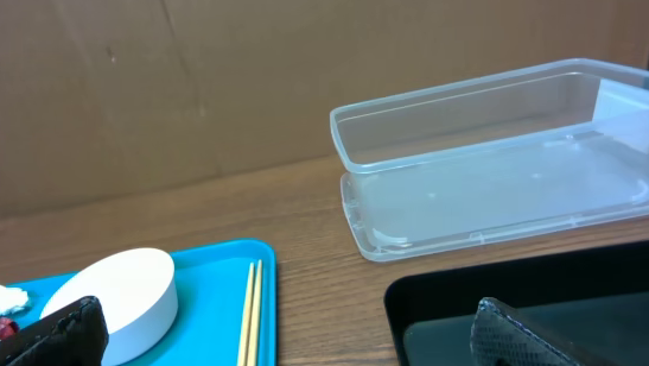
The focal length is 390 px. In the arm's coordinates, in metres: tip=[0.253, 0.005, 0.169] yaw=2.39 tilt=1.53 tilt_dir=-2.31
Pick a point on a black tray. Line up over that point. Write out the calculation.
Black tray: pixel (618, 269)
Going straight down, the gripper lands: below the picture
Error right in the picture: about 0.212 m
Error up in the picture: about 0.152 m
Picture right, in the arm's axes = (cos(yaw), sin(yaw)) = (cos(2.39), sin(2.39)) = (-0.731, 0.683)
Picture up, in the arm's axes = (-sin(yaw), cos(yaw)) = (-0.683, -0.731)
Move = error right * picture right + error up * picture up = 0.212 * (-0.731, 0.683) + 0.152 * (-0.683, -0.731) = (-0.259, 0.034) m
Goal = tip + move = (0.253, 0.005) + (-0.259, 0.034) = (-0.006, 0.039) m
Distance to move = sqrt((-0.259)^2 + 0.034^2) = 0.261 m
Lined up before the move (within 0.02 m)? 0.261 >= 0.02, so no
